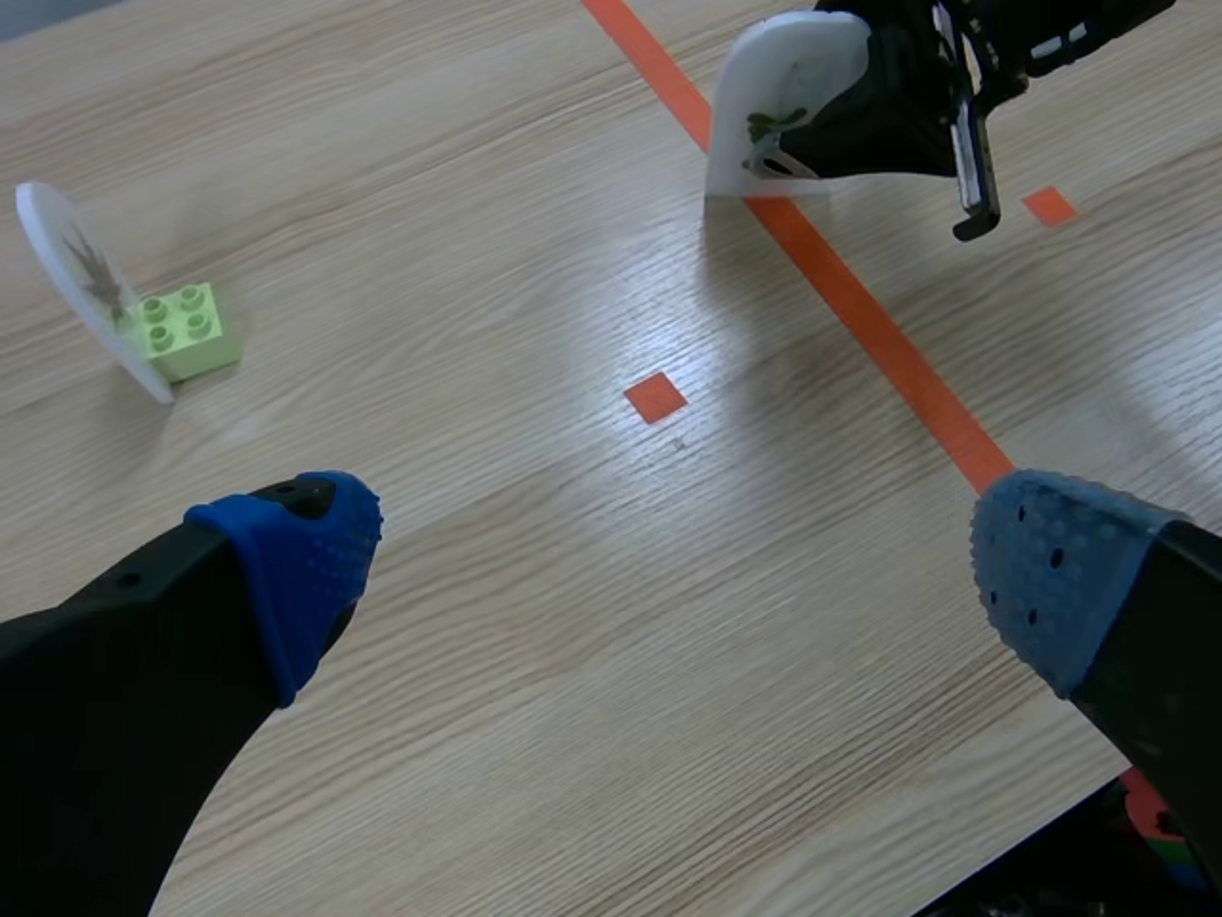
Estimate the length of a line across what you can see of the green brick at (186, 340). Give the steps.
True size: about 3.7 cm
Edges: (171, 293), (198, 373)
Size in pixels = sqrt((198 - 171)^2 + (373 - 293)^2) = 84 px
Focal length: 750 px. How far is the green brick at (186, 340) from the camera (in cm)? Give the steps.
Distance = focal length * true size / size in pixels = 750 * 3.7 / 84 = 33.0 cm
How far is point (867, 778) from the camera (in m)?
0.263
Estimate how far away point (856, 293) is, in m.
0.338
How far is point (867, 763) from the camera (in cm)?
26.5
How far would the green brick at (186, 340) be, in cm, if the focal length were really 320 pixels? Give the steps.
Distance = focal length * true size / size in pixels = 320 * 3.7 / 84 = 14.1 cm
